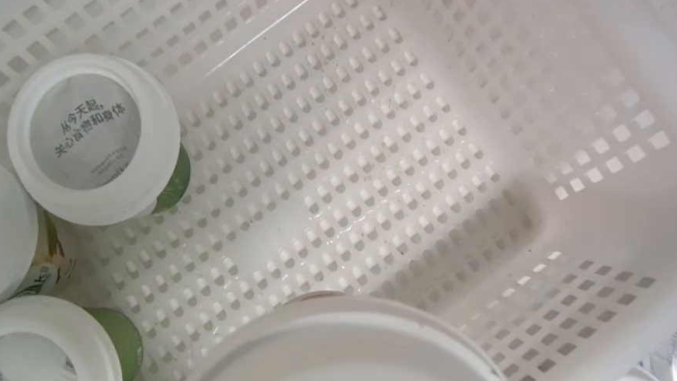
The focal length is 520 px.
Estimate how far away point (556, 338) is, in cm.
23.3
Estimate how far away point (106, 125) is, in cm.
23.1
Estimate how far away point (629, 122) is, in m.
0.23
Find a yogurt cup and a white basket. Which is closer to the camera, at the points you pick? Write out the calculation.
Yogurt cup: at (100, 159), depth ≈ 22.8 cm
White basket: at (457, 139), depth ≈ 30.7 cm
Comparison: 22.8 < 30.7
Answer: yogurt cup
